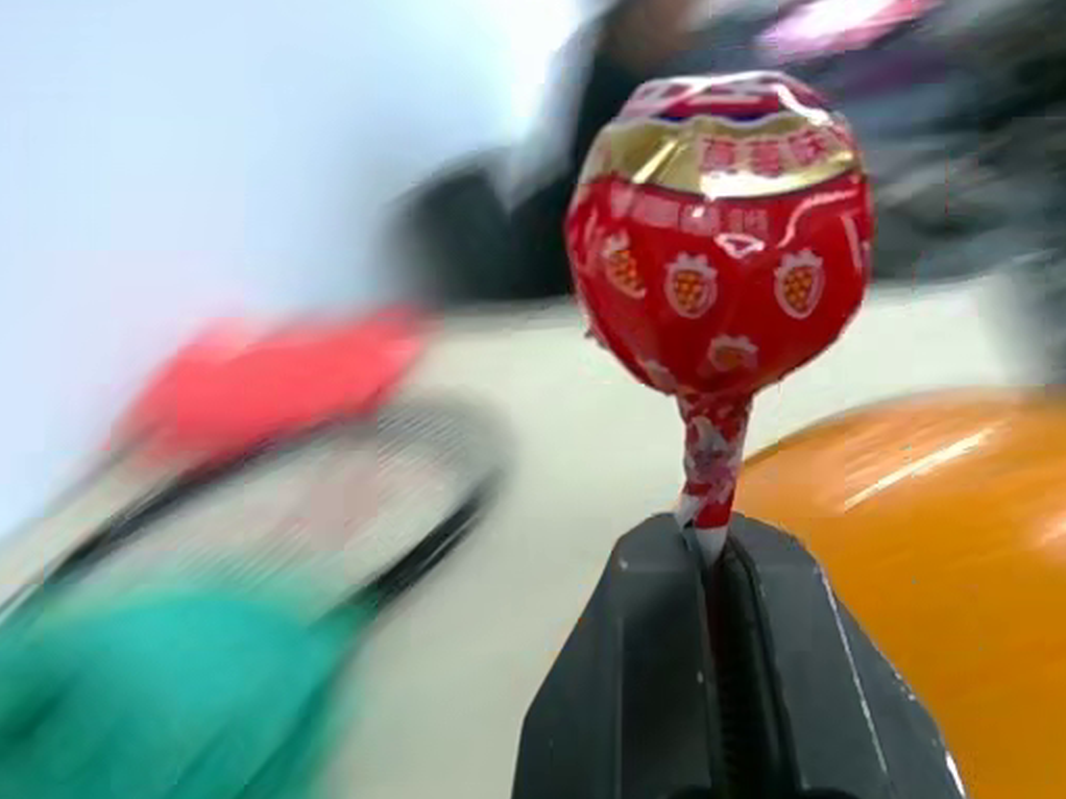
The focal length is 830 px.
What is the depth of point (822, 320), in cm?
8.1
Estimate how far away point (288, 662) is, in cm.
35.1
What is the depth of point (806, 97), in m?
0.086
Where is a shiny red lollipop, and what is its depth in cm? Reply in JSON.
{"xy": [720, 211], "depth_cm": 7.6}
